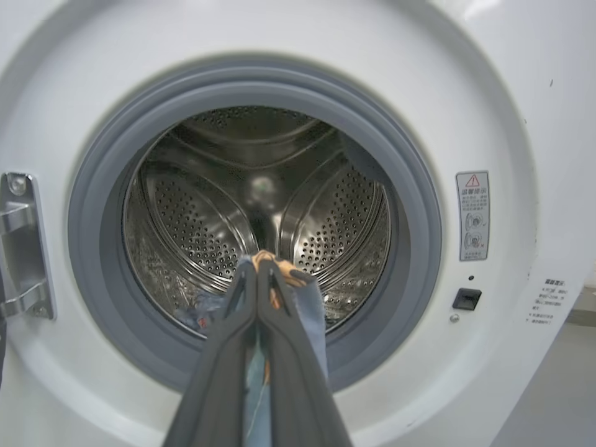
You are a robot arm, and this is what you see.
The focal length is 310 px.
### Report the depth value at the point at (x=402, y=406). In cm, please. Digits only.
30.8

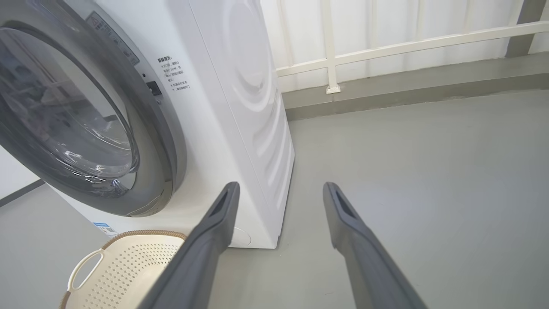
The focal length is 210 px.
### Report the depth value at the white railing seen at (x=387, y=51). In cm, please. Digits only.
87.6

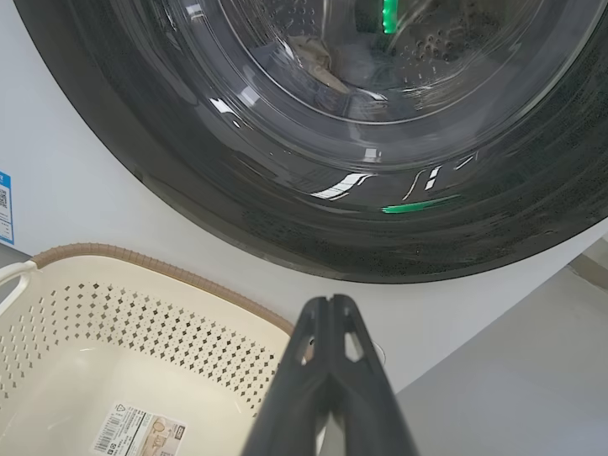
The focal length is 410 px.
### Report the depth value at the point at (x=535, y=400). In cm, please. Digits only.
68.5

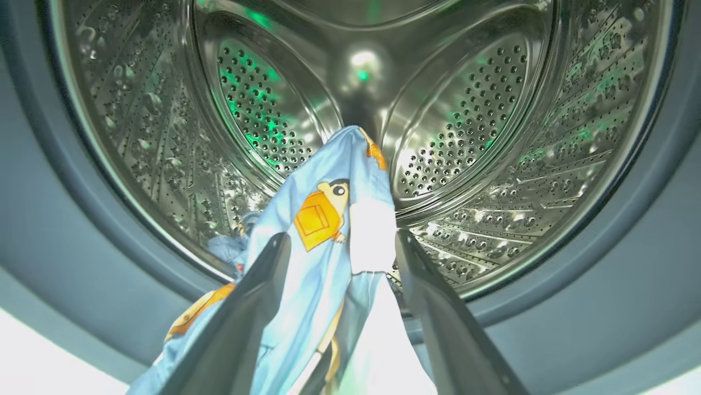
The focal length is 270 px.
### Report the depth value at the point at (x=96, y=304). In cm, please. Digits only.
12.4

